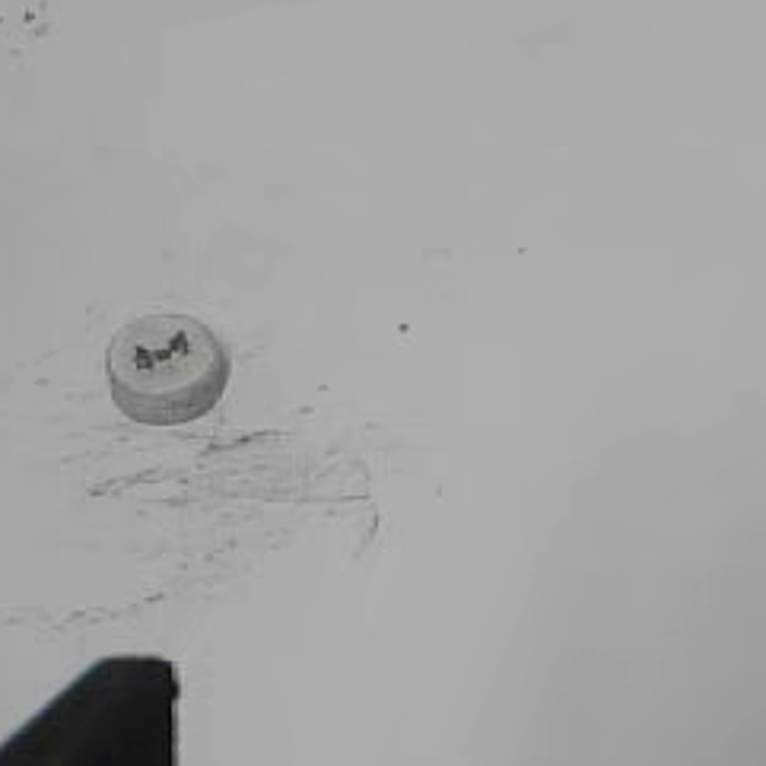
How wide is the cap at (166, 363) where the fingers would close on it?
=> 0.031 meters.
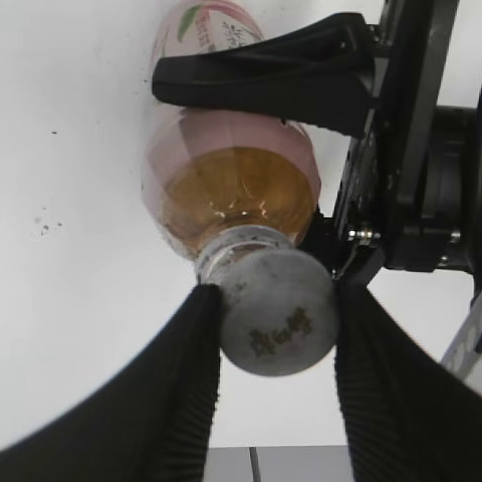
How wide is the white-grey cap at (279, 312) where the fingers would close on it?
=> 0.026 meters.
